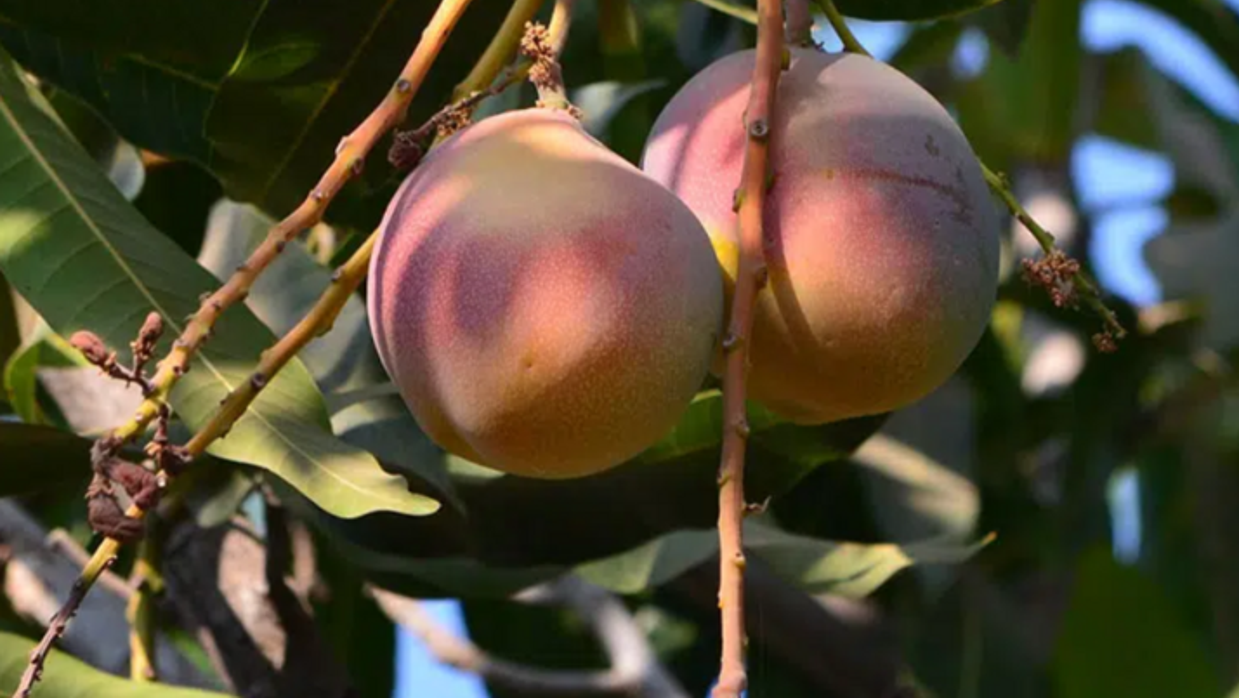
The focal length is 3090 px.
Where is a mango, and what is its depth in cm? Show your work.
Pixel: (840, 230)
Edges: (747, 52), (927, 393)
Size in pixels = √((927 − 747)² + (393 − 52)²) = 386 px
True size ≈ 8.6 cm
Depth = focal length × true size / size in pixels = 3090 × 8.6 / 386 = 68.8 cm
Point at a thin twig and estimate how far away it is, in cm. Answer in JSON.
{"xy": [320, 202], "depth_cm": 67.4}
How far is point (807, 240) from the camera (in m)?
0.68
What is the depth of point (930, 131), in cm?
70.4
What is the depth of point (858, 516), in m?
1.15
